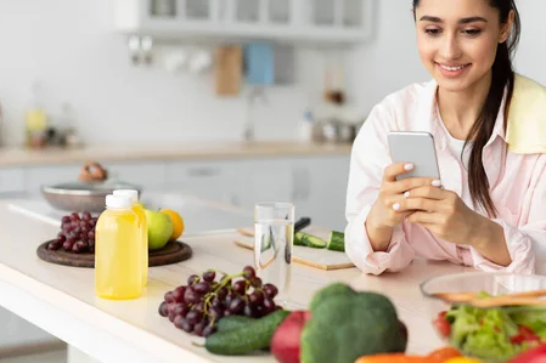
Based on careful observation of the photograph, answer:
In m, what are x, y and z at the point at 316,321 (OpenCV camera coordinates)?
(0.05, 0.17, 1.14)

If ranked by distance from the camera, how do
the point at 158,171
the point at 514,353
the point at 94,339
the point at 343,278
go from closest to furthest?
the point at 514,353 < the point at 94,339 < the point at 343,278 < the point at 158,171

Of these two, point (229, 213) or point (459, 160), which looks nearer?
point (459, 160)

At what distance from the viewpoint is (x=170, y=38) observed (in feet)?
17.6

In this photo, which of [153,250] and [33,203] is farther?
[33,203]

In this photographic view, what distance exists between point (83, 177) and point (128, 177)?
1.91 metres

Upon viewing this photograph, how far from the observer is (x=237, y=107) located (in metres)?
5.64

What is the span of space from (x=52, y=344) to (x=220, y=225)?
2066 mm

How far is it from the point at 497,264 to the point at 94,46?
3.68 metres

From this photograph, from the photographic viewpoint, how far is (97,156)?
14.8 feet

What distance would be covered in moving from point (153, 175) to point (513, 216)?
2.88m

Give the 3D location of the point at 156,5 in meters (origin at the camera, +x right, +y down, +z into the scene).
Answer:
(-0.61, -0.92, 4.99)

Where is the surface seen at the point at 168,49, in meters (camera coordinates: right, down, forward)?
(-0.59, -0.75, 5.36)

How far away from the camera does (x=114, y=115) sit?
17.2ft

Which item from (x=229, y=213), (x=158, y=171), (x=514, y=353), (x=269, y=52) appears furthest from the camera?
(x=269, y=52)

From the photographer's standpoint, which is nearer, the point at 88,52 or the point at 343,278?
the point at 343,278

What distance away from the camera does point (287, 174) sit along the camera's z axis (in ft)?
16.8

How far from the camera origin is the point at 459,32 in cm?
188

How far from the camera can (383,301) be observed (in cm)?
115

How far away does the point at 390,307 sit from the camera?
116 centimetres

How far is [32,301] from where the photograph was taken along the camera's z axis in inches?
71.1

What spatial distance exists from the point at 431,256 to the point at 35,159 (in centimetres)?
264

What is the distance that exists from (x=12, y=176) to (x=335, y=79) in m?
2.37
